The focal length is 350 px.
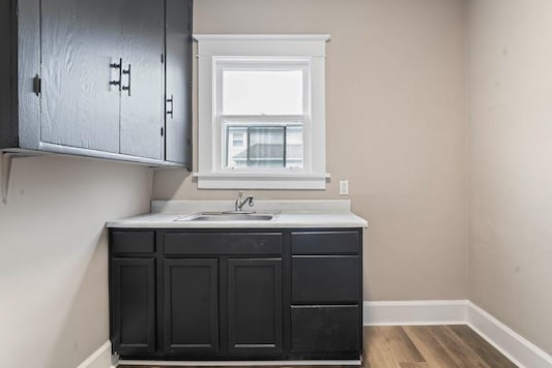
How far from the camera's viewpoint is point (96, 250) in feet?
6.96

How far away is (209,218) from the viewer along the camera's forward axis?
272cm

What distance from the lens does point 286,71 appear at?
2907mm

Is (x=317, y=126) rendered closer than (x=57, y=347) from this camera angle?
No

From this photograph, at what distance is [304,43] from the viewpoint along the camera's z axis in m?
2.81

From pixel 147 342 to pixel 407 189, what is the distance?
216cm

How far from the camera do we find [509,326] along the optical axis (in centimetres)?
220

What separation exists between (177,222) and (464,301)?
231cm

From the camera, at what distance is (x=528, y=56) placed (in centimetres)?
201

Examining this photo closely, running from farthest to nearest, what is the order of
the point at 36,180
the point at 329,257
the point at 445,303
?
the point at 445,303 > the point at 329,257 > the point at 36,180

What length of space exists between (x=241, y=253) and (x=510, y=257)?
175cm

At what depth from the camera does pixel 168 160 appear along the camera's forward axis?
7.73 feet

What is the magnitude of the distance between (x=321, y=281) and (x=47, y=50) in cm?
176

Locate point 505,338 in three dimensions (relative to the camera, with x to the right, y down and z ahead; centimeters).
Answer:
(151, 101, 220)

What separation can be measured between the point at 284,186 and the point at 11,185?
176 centimetres

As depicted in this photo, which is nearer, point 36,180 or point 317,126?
point 36,180

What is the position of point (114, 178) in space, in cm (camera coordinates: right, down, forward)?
(-104, -4, 234)

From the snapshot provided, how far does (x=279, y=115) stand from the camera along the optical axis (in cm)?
285

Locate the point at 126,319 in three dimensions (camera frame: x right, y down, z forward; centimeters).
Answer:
(-92, 84, 222)

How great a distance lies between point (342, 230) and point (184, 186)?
140 centimetres

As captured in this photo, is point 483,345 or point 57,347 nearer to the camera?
point 57,347

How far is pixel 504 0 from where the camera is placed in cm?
225

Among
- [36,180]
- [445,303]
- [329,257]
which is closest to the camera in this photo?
[36,180]
